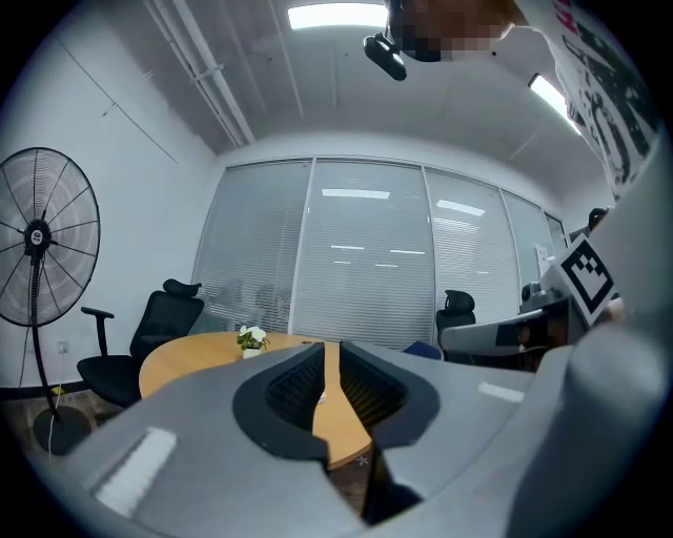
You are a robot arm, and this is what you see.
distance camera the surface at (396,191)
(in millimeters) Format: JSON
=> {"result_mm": 1337}
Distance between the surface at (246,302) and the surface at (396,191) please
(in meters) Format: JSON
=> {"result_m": 1.654}
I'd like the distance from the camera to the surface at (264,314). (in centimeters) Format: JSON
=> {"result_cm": 118.5}
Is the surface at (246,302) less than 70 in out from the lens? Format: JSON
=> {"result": true}
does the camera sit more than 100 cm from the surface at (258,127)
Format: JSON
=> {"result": true}
